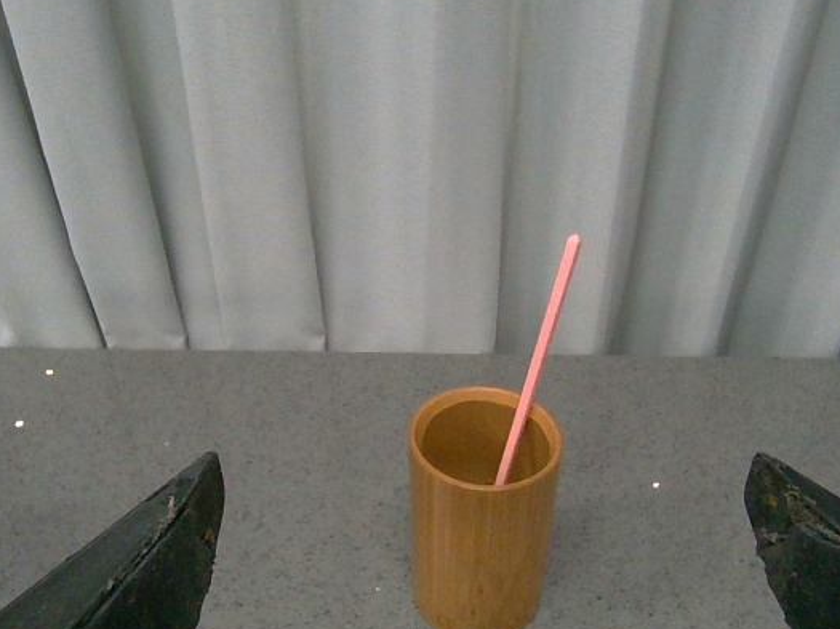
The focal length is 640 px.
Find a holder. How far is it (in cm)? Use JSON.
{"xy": [484, 519], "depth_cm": 31.7}
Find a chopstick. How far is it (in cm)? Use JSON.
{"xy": [540, 357], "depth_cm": 34.8}
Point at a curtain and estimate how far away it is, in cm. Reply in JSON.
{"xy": [309, 127], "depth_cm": 55.2}
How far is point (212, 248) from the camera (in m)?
0.574
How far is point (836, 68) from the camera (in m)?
0.545
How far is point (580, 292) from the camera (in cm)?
61.9
